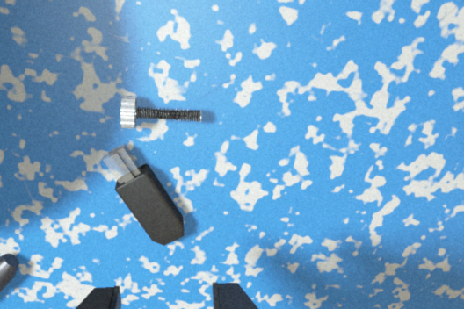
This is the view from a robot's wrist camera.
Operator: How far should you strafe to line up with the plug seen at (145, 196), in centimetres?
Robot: Something like 1.2 cm to the left.
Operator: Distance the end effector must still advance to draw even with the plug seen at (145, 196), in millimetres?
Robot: 77 mm forward.
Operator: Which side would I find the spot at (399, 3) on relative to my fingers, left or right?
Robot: Right.
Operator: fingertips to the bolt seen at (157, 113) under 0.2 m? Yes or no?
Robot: Yes
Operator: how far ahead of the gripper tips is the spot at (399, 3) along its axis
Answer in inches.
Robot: The spot at (399, 3) is 3.6 in ahead.
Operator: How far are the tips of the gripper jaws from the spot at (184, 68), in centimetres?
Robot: Approximately 10.5 cm.
